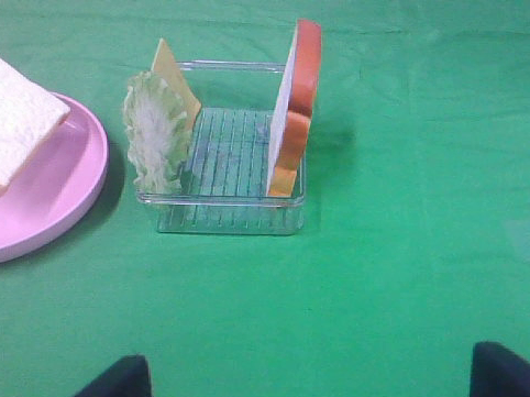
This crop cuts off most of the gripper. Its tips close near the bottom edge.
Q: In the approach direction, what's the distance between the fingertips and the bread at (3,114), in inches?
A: Roughly 14.7 in.
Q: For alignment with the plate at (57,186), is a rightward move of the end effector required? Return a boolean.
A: False
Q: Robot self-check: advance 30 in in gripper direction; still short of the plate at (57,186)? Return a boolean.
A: False
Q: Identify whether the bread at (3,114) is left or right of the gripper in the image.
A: My answer: left.
